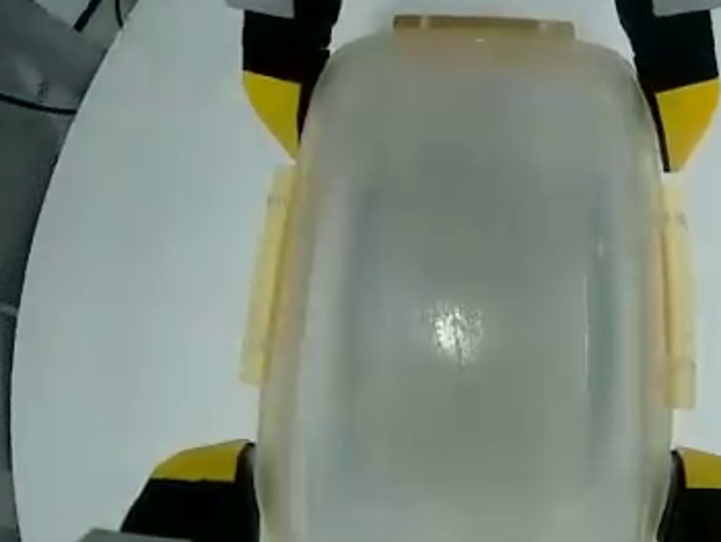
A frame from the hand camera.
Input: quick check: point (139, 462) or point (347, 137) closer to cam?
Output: point (347, 137)
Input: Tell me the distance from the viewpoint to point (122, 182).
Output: approximately 246 millimetres
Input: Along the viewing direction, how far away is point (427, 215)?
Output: approximately 114 millimetres
